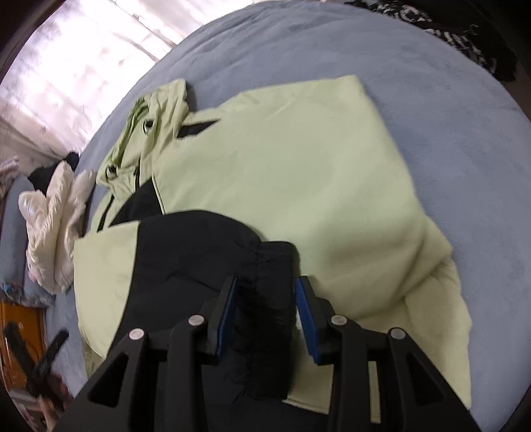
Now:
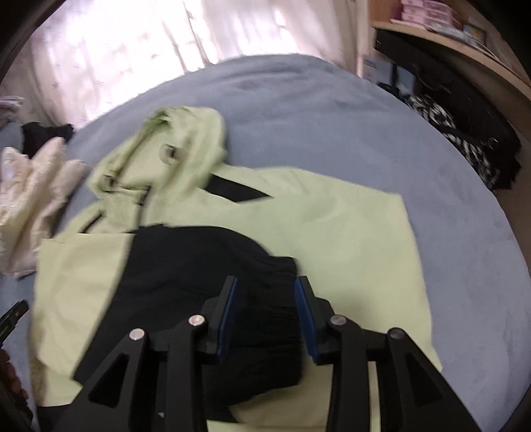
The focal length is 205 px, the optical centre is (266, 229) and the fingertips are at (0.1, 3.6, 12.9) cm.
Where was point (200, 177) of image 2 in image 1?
[172, 130]
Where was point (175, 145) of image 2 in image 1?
[150, 118]
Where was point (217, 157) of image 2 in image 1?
[183, 110]
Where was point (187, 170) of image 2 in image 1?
[162, 131]
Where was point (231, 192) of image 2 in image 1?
[196, 130]
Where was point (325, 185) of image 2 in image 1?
[276, 94]
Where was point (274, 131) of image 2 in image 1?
[233, 72]
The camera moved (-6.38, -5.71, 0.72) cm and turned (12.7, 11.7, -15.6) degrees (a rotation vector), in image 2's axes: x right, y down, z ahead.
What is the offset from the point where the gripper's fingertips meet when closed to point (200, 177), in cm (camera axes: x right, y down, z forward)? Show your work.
Same point in image 1: (172, 130)
Lens distortion: too large to triangulate
Depth by eye ~ 22.8 cm
Right of the camera ~ -7.8 cm
Down from the camera ~ -6.1 cm
From the fingertips = (right, down, depth) - fingertips = (-7.8, -6.1, 22.8) - (0.1, 3.6, 12.9) = (-7.9, -9.7, 9.9) cm
Between the fingers? no
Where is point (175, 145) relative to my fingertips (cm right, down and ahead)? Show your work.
Same point in image 1: (150, 118)
Lens distortion: too large to triangulate
Depth by eye ~ 25.3 cm
Right of the camera ~ -13.1 cm
Down from the camera ~ -12.0 cm
From the fingertips = (right, down, depth) - fingertips = (-13.1, -12.0, 25.3) - (0.1, 3.6, 12.9) = (-13.2, -15.6, 12.4) cm
Between the fingers? no
